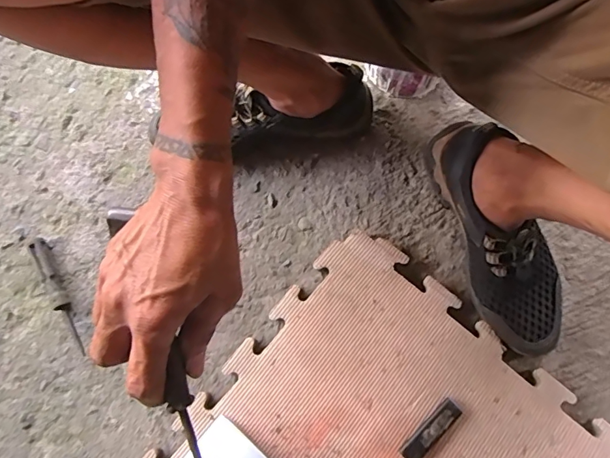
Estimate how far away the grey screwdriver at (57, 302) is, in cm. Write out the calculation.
Edge pixels: (34, 237), (84, 356)
Physical span parallel to the image plane ≈ 15.3 cm
Span in pixels = √((84 - 34)² + (356 - 237)²) = 129 px
Focal length ≈ 440 px
Distance = focal length × physical span / span in pixels = 440 × 15.3 / 129 = 52.2 cm
